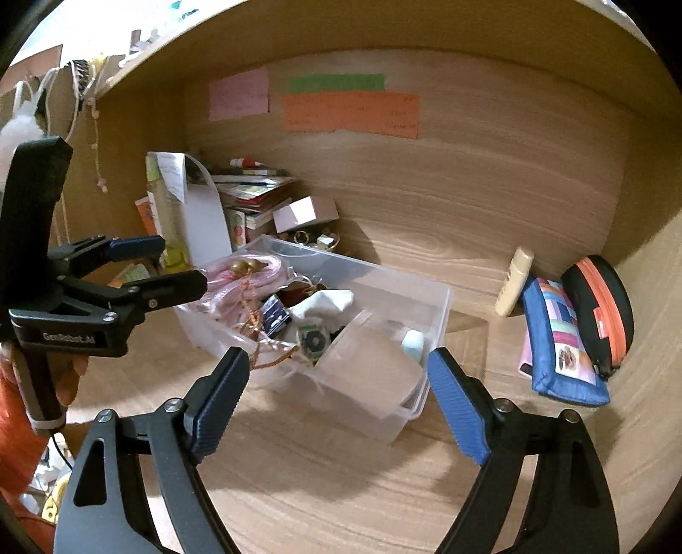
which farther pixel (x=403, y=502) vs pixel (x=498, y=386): Pixel (x=498, y=386).
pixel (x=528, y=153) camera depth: 240mm.
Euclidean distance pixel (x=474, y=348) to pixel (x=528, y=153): 262mm.
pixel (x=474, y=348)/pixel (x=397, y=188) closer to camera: Pixel (x=474, y=348).
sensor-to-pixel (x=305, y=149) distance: 374mm.
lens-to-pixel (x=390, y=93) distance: 279mm.
